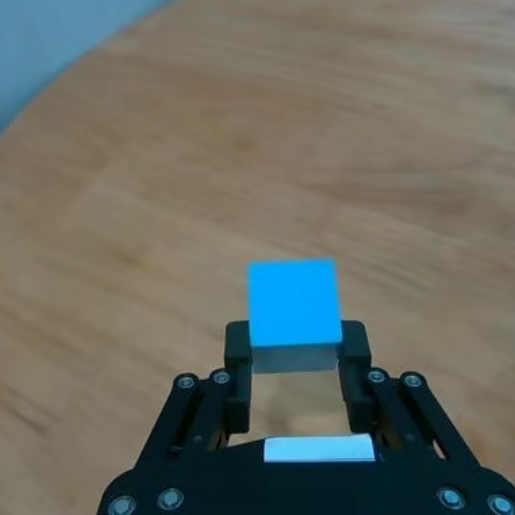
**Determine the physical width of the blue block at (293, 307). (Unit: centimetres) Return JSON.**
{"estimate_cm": 2.8}

